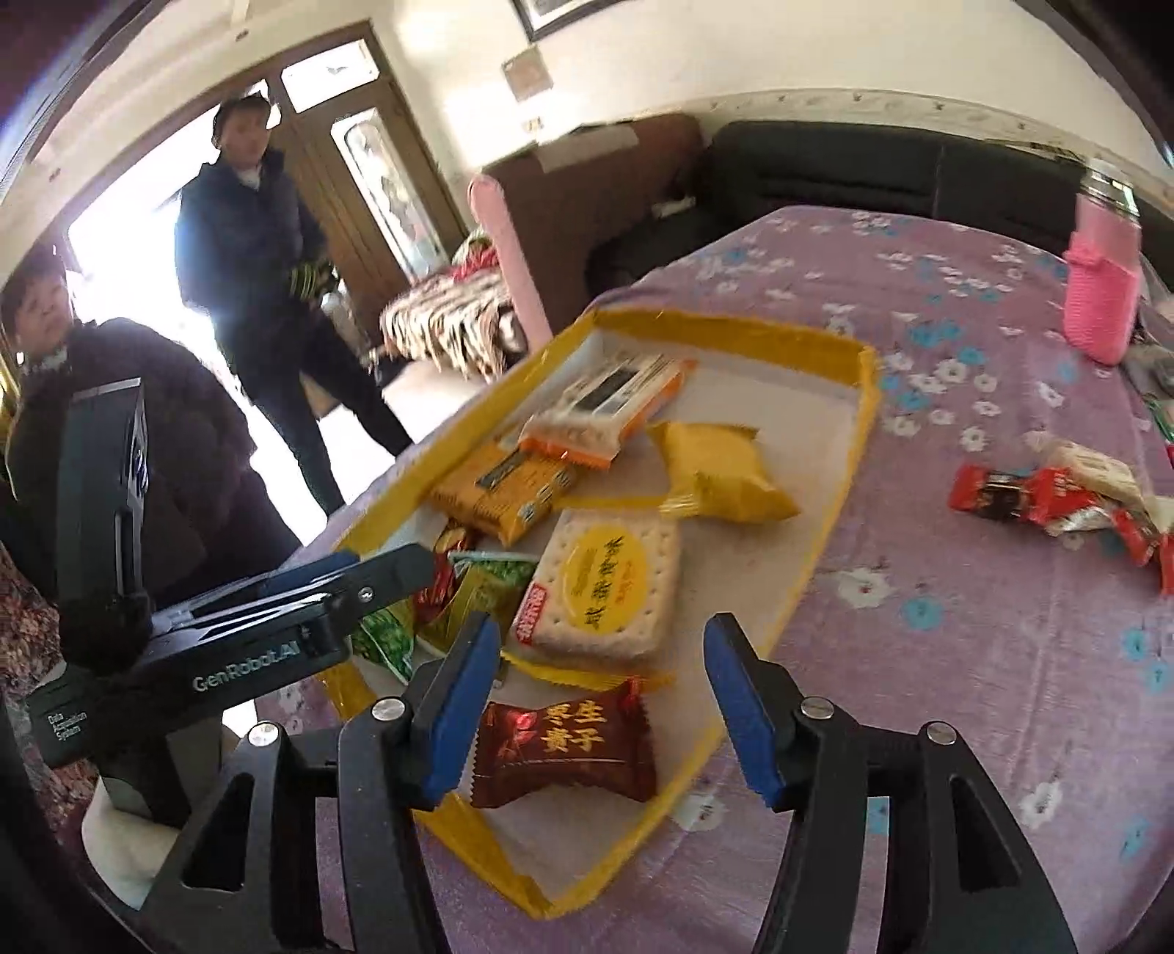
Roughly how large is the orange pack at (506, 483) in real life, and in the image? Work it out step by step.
Actual span ≈ 6.1 cm
Edge pixels: (468, 527), (535, 450)
Span in pixels = √((535 - 468)² + (527 - 450)²) = 102 px
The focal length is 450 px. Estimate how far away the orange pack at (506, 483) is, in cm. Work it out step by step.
Depth = focal length × actual span / span in pixels = 450 × 6.1 / 102 = 26.9 cm
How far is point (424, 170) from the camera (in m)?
2.29
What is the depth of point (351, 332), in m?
2.51
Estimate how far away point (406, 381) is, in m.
2.38
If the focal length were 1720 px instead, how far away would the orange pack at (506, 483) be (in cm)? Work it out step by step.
Depth = focal length × actual span / span in pixels = 1720 × 6.1 / 102 = 102.9 cm
